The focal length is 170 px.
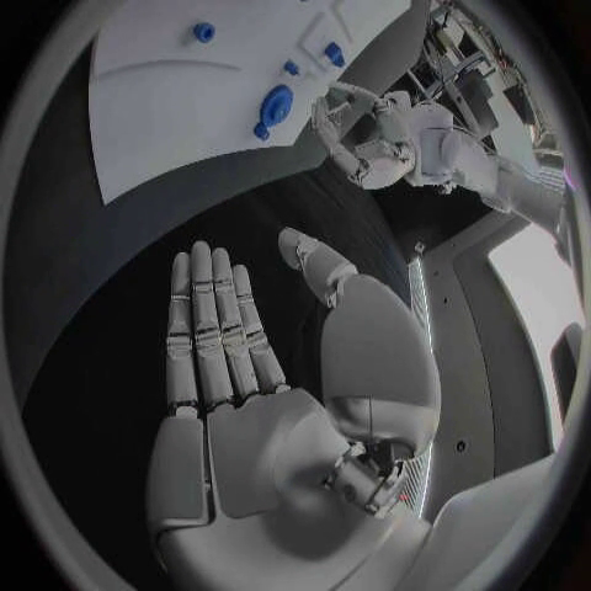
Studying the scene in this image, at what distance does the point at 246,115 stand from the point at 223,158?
0.232ft

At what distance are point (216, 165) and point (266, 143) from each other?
0.113 metres

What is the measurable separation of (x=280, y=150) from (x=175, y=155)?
28.1 cm

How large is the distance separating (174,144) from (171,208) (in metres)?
0.100

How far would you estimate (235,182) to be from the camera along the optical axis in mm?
315

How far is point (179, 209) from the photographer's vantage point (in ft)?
0.735

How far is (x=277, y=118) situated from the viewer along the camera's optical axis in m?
0.197

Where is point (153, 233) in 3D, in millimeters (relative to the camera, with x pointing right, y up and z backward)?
(-216, 77, -202)

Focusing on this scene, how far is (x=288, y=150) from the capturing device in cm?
38.2

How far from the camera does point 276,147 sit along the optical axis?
32.0 cm

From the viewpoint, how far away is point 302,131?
33.8cm

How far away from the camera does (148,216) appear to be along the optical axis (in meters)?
0.169

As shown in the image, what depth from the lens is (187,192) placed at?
0.214m

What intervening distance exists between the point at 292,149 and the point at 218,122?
11.68 inches

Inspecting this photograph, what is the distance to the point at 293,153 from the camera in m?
0.416

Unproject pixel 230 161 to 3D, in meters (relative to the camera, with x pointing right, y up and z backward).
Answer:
(-0.104, 0.186, -0.246)

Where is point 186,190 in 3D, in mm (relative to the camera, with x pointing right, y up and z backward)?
(-159, 127, -206)

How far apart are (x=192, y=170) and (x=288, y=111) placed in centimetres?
16.4
